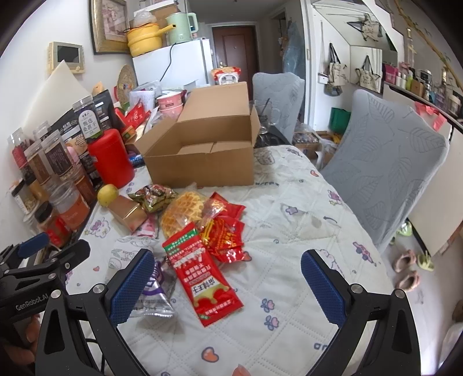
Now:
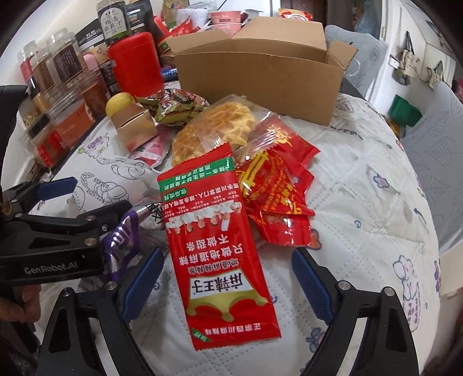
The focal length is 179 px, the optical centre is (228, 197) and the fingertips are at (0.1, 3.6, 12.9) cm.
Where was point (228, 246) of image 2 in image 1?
[204, 267]
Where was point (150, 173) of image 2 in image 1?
[154, 242]
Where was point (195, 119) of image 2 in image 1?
[170, 207]
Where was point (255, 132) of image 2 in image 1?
[205, 209]
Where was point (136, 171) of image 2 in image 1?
[146, 242]
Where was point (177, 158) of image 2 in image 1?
[167, 232]
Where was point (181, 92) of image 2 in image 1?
[156, 187]
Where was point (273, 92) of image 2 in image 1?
[212, 174]
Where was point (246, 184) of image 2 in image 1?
[205, 239]
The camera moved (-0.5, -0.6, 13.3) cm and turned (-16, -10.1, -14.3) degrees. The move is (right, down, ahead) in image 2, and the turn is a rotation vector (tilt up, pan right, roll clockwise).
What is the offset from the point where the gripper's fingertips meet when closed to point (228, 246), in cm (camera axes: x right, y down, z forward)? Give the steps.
Same point in image 1: (204, 267)
Lens distortion: too large to triangulate
Depth: about 9.8 cm
Right of the camera = (x - centre x) * depth / focal length = (228 - 228) * 9.8 / 179 = 0.0 cm
Down from the camera = (y - centre y) * depth / focal length = (246 - 197) * 9.8 / 179 = 2.7 cm
From the fingertips = (right, down, depth) - fingertips = (0.0, 2.7, 9.8) - (0.1, 3.6, 12.9) = (-0.1, -0.9, -3.1) cm
Between the fingers? maybe
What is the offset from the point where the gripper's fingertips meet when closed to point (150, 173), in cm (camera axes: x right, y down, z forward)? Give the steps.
Same point in image 1: (154, 242)
Lens distortion: too large to triangulate
Depth: about 13.8 cm
Right of the camera: about -6.4 cm
Down from the camera: about -2.0 cm
From the fingertips = (right, down, depth) - fingertips = (-6.4, -2.0, 13.8) - (0.1, 3.6, 12.9) = (-6.5, -5.6, 0.9) cm
Between the fingers? no
